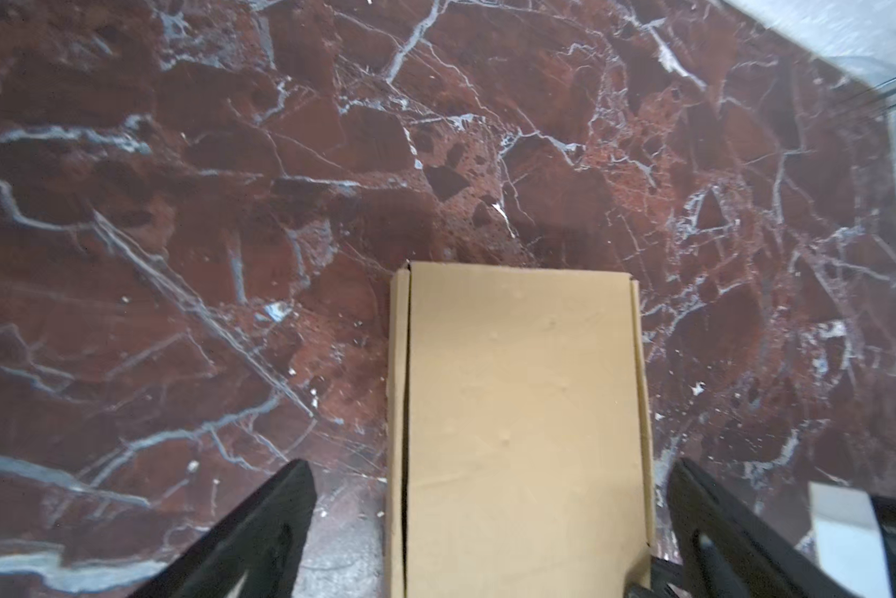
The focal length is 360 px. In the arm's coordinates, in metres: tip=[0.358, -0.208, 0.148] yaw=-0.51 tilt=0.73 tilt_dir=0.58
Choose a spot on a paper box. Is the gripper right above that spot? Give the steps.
Paper box: at (524, 427)
Where the gripper would land: (417, 419)
Gap right in the image ≈ 0.058 m
Gap up in the image ≈ -0.009 m
Image right, in the arm's axes = (cos(yaw), sin(yaw)) = (cos(-0.51), sin(-0.51)) = (0.873, -0.488)
Image up, in the arm's axes = (-sin(yaw), cos(yaw)) = (0.488, 0.873)
Move = gap right · image right + gap up · image up = 0.058 · (0.873, -0.488) + (-0.009) · (0.488, 0.873) = (0.046, -0.036) m
Target = tip + move = (0.358, -0.208) + (0.046, -0.036) = (0.404, -0.244) m
Length of the move = √(0.046² + (-0.036)²) = 0.058 m
Lined up (within 0.02 m)? 0.058 ≥ 0.02, so no
